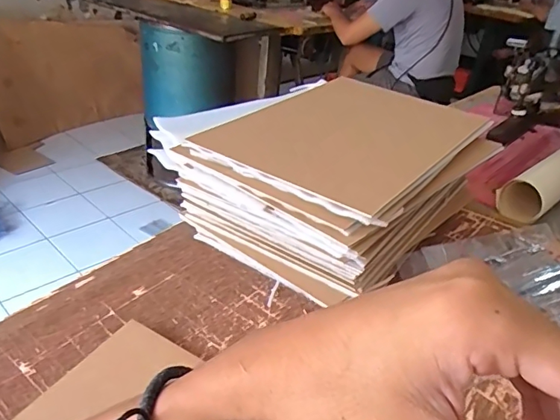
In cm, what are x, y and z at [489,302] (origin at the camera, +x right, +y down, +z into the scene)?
(6.1, 2.7, 13.6)

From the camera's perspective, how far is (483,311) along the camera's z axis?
0.135 m

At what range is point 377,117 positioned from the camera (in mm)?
699

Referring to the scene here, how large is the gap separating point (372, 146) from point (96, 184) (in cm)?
204.9

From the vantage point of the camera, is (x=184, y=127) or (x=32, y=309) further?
(x=184, y=127)

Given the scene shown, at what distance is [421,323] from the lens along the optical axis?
140 mm

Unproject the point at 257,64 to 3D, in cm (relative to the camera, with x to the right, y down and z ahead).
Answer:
(-11.1, -70.2, 230.2)

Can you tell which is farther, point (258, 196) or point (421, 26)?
point (421, 26)

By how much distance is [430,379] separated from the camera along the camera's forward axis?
13.7 cm

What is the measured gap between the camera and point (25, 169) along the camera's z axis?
8.059 feet

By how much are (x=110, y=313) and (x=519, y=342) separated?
44.6cm

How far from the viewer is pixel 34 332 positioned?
0.468 m

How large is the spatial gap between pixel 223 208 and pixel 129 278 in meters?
0.146

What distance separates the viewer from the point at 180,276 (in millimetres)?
554

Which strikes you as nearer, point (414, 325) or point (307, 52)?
point (414, 325)

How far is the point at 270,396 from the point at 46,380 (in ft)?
1.134

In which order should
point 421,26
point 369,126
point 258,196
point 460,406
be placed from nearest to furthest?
point 460,406, point 258,196, point 369,126, point 421,26

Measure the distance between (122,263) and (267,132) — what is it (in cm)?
24.7

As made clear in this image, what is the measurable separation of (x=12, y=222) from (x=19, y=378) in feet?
6.067

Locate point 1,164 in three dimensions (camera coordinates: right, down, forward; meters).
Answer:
(-1.472, -0.237, 2.470)

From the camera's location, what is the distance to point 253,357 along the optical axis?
175 millimetres

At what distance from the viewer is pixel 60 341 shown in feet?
1.509

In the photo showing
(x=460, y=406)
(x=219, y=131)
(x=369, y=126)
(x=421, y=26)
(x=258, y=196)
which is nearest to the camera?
(x=460, y=406)
